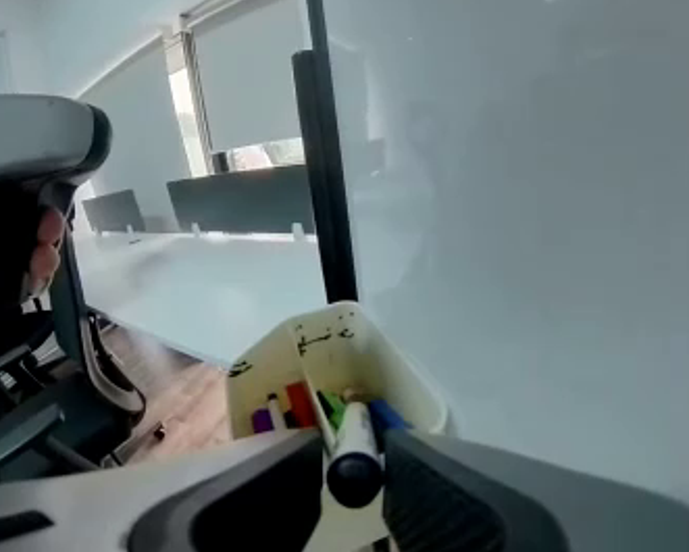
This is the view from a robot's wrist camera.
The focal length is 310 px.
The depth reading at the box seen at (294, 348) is 0.222 m.
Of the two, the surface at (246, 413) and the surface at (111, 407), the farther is the surface at (111, 407).
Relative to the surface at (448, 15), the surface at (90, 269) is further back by 1.139 m.
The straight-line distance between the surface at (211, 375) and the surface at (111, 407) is 0.857 m.
